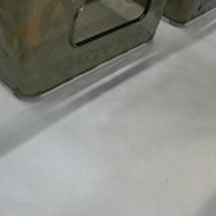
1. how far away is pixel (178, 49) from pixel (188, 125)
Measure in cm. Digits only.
9.8
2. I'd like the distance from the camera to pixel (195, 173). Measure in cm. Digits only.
22.3
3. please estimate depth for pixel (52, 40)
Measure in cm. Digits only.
21.7
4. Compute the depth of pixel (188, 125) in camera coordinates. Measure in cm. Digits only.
25.5
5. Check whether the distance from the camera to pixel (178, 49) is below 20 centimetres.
No
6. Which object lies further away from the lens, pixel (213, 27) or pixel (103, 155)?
pixel (213, 27)
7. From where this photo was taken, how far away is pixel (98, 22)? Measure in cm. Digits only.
32.6
